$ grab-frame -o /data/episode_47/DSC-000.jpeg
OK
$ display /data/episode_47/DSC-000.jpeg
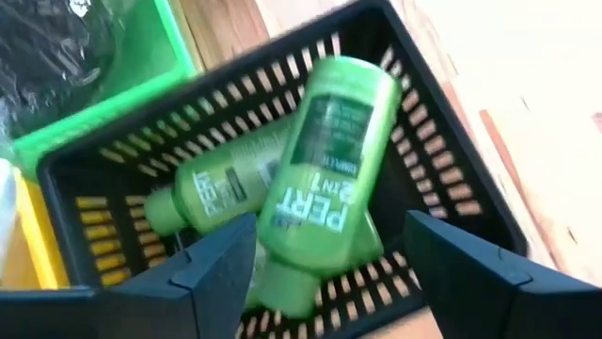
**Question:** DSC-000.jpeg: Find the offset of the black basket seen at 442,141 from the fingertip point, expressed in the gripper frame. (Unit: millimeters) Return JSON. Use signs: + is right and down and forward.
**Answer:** {"right_mm": 41, "down_mm": -25, "forward_mm": 16}

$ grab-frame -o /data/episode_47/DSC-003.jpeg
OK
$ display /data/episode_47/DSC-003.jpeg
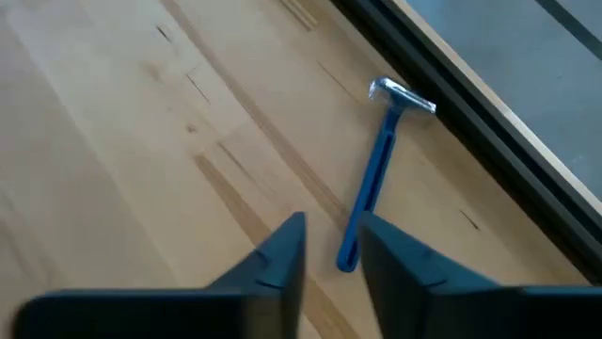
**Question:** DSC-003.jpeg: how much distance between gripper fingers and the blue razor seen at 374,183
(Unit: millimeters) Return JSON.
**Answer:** {"result_mm": 77}

